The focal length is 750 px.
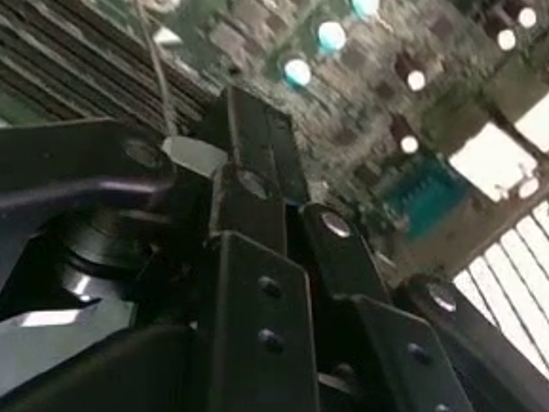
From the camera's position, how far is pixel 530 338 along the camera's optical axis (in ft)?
0.682

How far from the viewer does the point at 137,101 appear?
0.236 metres

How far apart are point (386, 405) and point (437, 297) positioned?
0.036 metres

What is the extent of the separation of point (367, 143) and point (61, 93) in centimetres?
10.2

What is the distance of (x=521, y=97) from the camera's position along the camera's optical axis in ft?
0.757

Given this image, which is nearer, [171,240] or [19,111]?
[171,240]

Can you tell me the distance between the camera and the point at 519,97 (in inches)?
9.09

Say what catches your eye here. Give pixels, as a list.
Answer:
- thin wire lever [158, 80]

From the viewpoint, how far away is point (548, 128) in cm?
22.8

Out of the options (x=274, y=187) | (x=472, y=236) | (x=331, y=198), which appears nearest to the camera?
(x=274, y=187)

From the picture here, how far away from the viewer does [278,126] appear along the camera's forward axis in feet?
0.504

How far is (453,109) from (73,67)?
0.400 ft

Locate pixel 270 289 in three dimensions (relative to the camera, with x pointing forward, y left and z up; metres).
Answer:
(0.095, 0.001, -0.010)

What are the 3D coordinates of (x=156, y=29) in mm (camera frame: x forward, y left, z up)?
(225, 36, 54)

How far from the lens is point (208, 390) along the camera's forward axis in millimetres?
73

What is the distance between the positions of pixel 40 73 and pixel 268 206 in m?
0.136

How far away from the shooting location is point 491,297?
8.91 inches

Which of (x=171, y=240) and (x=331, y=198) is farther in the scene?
(x=331, y=198)
